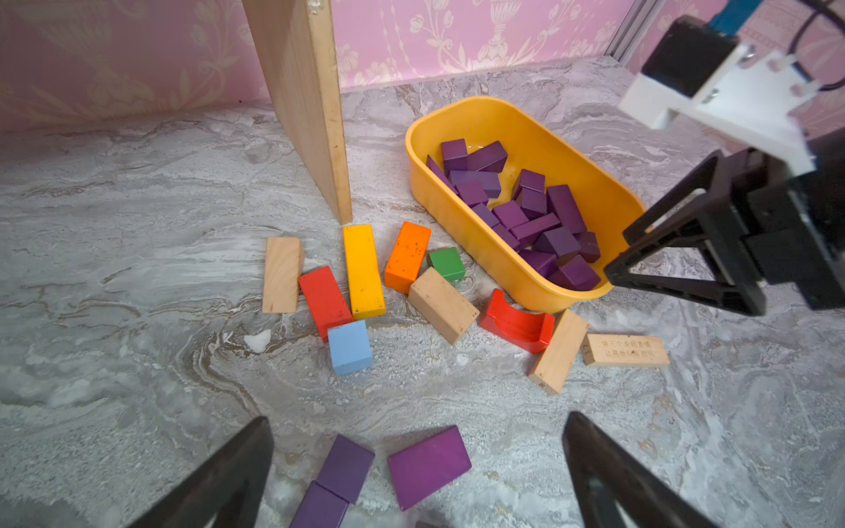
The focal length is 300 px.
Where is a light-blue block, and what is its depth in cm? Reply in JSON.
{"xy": [350, 349], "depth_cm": 23.0}
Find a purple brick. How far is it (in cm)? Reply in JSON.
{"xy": [432, 463], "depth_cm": 21.1}
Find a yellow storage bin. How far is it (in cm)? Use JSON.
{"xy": [482, 119], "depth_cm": 37.6}
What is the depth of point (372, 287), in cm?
27.4
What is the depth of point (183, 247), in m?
0.288
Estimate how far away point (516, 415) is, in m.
0.248
